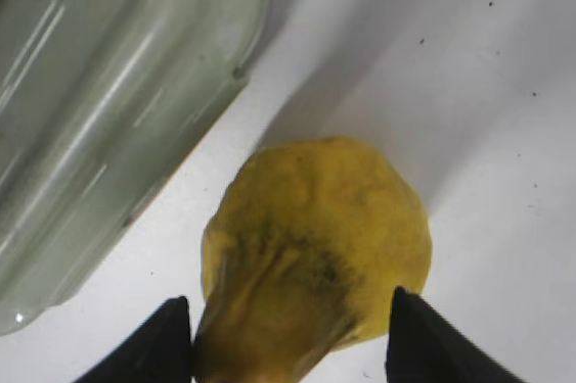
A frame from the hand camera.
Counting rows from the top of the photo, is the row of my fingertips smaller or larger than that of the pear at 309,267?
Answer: larger
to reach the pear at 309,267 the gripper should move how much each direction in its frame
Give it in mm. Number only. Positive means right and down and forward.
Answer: +5, -13, +8
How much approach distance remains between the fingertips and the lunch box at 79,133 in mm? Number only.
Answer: 17
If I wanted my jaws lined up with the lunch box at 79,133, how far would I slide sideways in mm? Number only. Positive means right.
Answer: -48
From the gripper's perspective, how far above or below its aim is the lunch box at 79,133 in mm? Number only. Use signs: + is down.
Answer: -45
